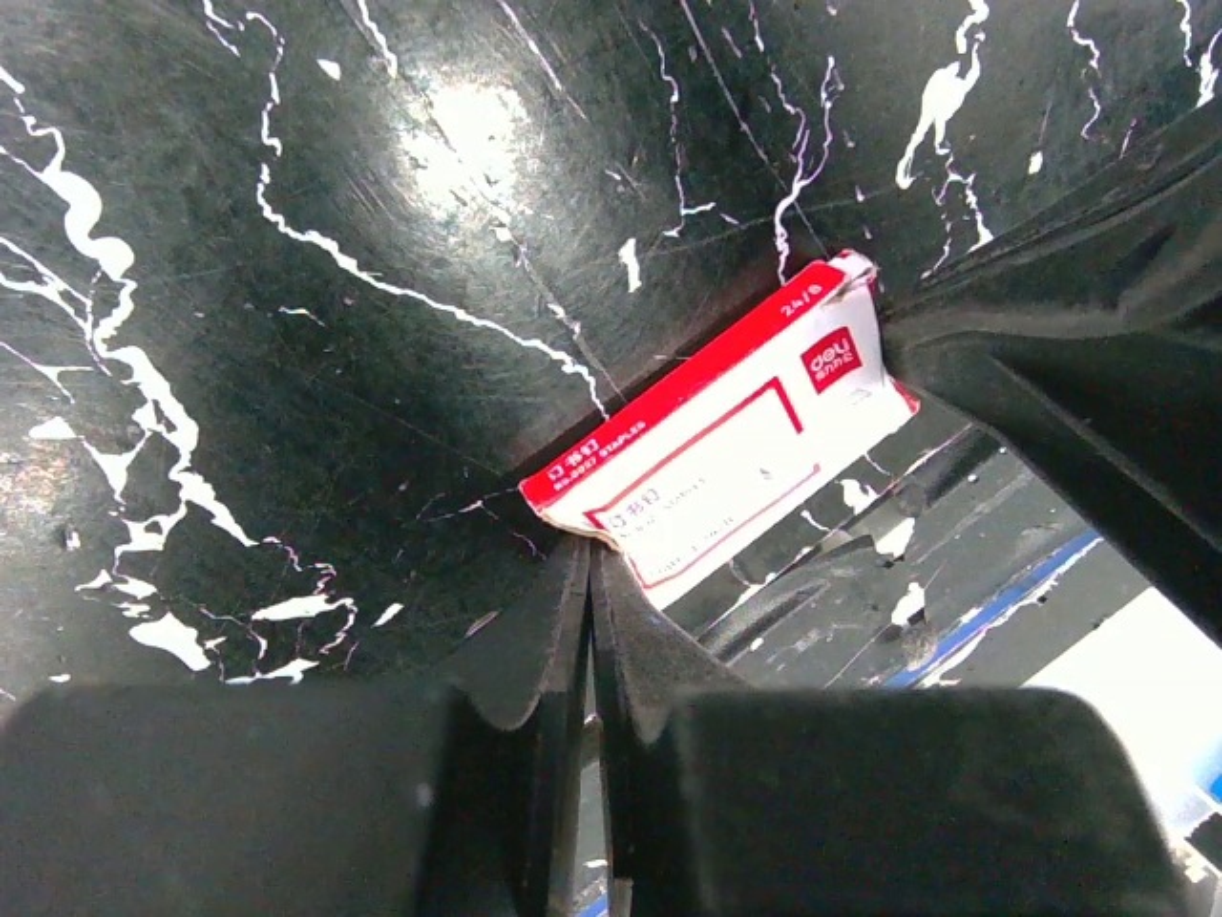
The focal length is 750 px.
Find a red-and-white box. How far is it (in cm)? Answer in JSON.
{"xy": [787, 396], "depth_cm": 13.4}
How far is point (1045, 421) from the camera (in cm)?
11.2
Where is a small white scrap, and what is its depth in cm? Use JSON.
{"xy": [631, 262], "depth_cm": 12.3}
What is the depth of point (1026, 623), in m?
0.245
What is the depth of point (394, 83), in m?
0.096
